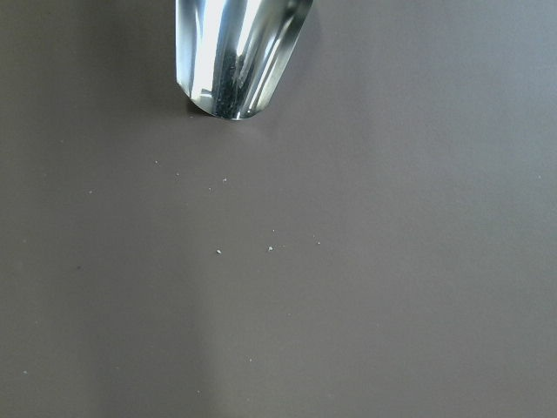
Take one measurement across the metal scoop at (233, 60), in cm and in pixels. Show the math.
Physical size: about 8.2 cm
Edge pixels: (175, 60), (289, 60)
Size in pixels = 289 - 175 = 114 px
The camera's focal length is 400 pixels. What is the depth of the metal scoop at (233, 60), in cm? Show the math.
Depth = focal length * physical size / size in pixels = 400 * 8.2 / 114 = 28.8 cm
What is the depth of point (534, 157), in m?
0.324
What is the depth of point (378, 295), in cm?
31.9
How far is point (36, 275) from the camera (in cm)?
30.6
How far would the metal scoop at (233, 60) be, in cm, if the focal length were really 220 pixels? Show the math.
Depth = focal length * physical size / size in pixels = 220 * 8.2 / 114 = 15.8 cm
